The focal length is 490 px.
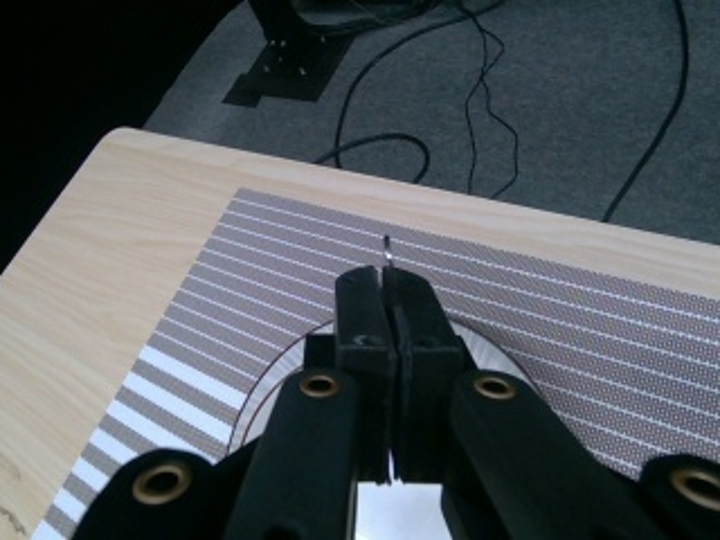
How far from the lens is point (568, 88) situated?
4.144ft

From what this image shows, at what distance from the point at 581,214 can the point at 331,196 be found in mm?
881

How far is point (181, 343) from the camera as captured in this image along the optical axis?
14.24 inches

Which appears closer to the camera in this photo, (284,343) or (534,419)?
(534,419)

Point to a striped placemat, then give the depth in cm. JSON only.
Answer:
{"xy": [581, 327], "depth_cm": 28.9}

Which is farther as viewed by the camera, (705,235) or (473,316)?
(705,235)

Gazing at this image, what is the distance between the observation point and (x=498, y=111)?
1.292 meters

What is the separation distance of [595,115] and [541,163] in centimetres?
17.7

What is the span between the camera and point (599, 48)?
1294 mm

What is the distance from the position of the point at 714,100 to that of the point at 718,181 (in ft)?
0.719

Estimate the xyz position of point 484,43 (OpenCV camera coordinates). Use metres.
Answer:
(0.353, -0.644, 1.411)

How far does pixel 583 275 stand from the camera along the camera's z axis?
0.302 m

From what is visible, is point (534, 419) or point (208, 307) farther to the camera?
point (208, 307)

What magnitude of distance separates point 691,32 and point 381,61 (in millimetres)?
787

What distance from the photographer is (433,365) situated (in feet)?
0.251

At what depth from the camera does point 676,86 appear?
1.179 m

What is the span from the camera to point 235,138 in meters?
1.533

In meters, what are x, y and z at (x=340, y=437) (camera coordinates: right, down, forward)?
(-0.002, 0.021, 0.061)
